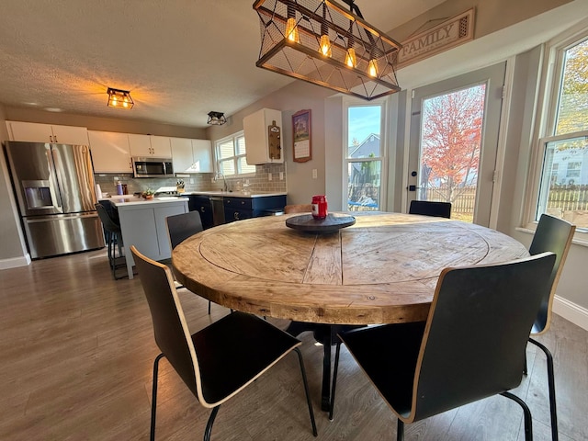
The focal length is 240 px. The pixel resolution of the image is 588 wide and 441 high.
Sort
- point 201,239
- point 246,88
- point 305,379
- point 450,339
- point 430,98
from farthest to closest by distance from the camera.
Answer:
1. point 246,88
2. point 430,98
3. point 201,239
4. point 305,379
5. point 450,339

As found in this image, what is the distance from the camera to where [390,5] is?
186 centimetres

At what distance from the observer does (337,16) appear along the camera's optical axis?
189 centimetres

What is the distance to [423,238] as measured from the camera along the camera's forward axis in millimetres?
1176

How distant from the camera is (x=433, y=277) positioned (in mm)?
725

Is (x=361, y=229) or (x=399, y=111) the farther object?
(x=399, y=111)

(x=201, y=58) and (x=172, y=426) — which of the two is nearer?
(x=172, y=426)

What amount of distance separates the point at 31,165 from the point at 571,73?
614 cm

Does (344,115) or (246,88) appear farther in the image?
(246,88)

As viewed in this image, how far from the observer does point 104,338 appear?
171 cm

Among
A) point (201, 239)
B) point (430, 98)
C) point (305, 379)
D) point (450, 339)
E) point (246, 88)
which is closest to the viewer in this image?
point (450, 339)

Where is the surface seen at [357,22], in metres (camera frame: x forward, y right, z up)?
(1.14, 0.31, 0.95)

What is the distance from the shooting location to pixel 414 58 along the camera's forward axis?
6.64 ft

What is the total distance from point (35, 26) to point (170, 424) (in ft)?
10.2

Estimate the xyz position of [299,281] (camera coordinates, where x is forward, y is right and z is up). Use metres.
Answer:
(0.73, 0.02, -0.19)

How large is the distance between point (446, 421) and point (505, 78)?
2567 millimetres

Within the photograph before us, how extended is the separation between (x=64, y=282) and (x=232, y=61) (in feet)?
10.4

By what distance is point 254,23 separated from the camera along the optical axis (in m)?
2.04

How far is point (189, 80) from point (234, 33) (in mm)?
1249

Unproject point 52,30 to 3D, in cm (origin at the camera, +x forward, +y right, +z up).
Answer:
(201, -205, 161)

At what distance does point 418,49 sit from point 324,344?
93.6 inches

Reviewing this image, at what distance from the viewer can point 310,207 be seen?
7.37 ft

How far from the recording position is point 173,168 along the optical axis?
514cm
